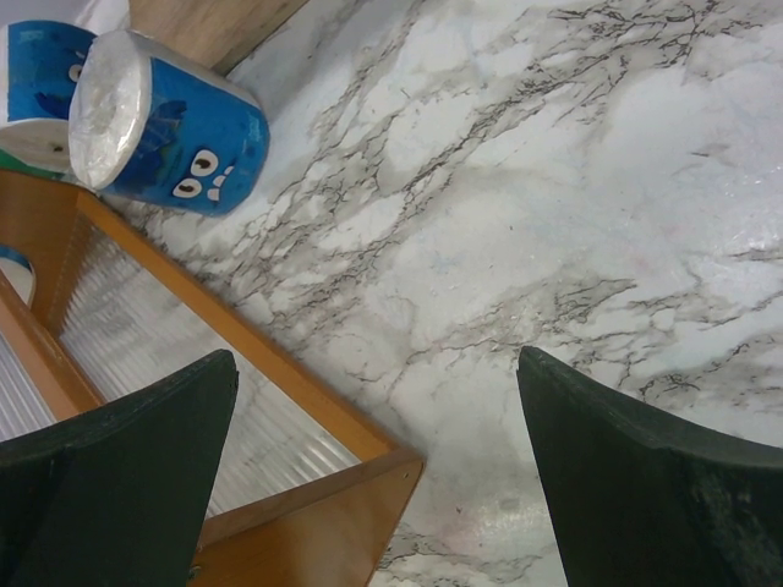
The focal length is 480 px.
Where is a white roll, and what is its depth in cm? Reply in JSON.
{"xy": [164, 133], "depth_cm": 31.7}
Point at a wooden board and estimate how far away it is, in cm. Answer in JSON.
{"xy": [215, 33], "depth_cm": 41.2}
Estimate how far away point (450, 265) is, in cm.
28.6
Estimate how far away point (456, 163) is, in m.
0.288
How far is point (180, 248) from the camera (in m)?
0.443
